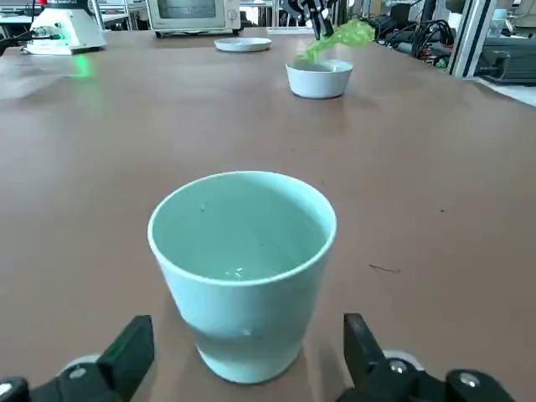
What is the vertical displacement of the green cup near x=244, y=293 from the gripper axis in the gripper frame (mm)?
up 30 mm
